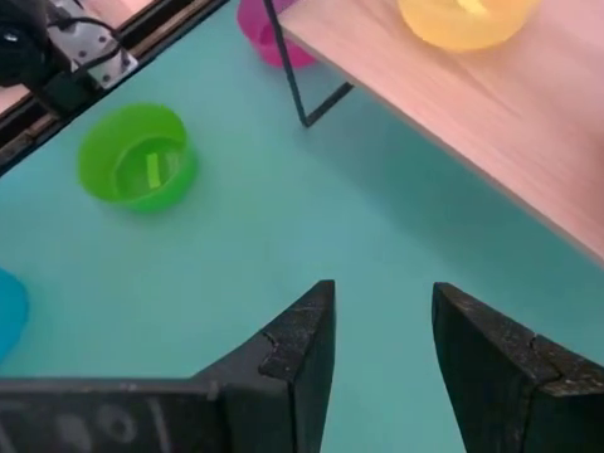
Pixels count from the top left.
[request] Checking: how far is the spot at pixel [555, 108] from my camera right now? Round it.
[reply] 27 cm
[request] What distance separates the spot at pixel [189, 266] from the camera? Round it.
[reply] 45 cm
[request] Given the spot at pixel [595, 102] and the spot at pixel [352, 213], return the one farther from the camera.
[reply] The spot at pixel [352, 213]
[request] Depth reading at the spot at pixel [417, 29]? Round it.
[reply] 31 cm
